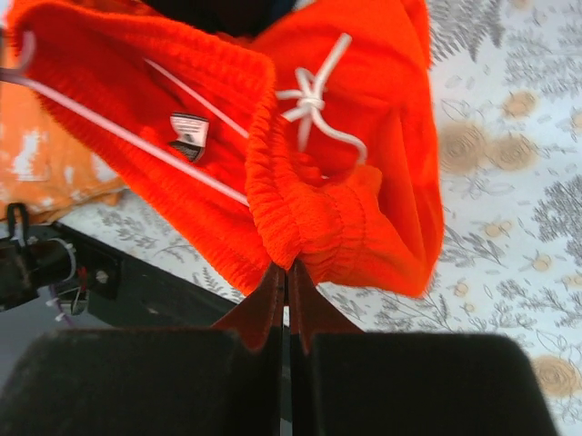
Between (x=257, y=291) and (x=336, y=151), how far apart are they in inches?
7.76

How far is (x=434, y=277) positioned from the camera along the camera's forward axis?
34.0cm

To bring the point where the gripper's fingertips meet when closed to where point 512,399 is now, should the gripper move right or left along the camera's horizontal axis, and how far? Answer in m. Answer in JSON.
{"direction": "right", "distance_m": 0.020}

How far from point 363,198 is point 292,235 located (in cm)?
4.7

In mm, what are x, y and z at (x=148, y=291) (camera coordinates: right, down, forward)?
(-196, 95, 490)

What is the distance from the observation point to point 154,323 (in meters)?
0.496

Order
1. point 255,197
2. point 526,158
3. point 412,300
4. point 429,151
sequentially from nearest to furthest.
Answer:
point 255,197 < point 429,151 < point 526,158 < point 412,300

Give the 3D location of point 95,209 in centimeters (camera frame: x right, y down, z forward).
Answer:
(-27.4, -1.8, 49.8)

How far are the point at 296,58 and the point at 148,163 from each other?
0.590 ft

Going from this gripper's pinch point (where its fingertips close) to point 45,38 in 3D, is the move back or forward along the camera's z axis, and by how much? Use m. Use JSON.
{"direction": "forward", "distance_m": 0.029}

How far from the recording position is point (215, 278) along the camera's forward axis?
1.440ft

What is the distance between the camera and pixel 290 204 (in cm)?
14.9

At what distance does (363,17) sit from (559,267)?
0.869 ft

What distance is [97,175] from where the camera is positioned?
421 millimetres

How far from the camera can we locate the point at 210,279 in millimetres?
443

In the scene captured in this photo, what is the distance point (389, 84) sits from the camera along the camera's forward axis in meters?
0.284

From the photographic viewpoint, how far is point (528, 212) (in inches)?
11.83

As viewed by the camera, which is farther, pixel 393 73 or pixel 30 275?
pixel 30 275

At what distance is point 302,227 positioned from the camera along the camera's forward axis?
0.145 metres

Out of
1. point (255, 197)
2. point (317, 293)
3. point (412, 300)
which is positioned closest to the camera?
point (317, 293)

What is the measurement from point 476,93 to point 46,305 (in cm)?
67.7

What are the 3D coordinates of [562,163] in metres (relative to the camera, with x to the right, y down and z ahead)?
(0.219, -0.048, 0.286)

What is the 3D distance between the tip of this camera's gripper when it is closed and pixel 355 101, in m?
0.188

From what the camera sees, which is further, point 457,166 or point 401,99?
point 457,166

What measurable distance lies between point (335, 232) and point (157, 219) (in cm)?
36.1

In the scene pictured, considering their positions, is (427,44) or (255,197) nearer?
(255,197)

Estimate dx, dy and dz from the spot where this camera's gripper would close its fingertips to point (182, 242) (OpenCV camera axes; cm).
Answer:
(-13.6, 0.7, 30.0)
